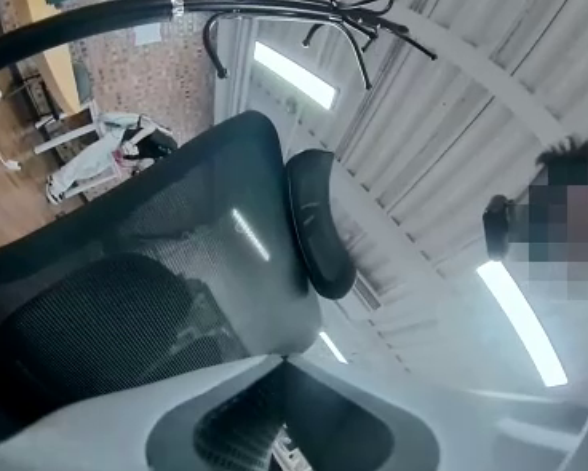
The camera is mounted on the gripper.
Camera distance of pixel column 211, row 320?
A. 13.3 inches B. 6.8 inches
A. 13.3 inches
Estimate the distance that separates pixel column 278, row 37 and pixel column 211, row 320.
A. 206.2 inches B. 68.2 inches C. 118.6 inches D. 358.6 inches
C. 118.6 inches
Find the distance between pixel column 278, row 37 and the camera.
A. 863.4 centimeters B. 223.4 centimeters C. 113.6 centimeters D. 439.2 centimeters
B. 223.4 centimeters
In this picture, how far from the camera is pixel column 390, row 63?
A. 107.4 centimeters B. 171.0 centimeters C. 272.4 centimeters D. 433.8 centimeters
B. 171.0 centimeters
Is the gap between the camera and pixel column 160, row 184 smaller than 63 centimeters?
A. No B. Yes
B. Yes
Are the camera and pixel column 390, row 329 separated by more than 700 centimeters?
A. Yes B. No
B. No
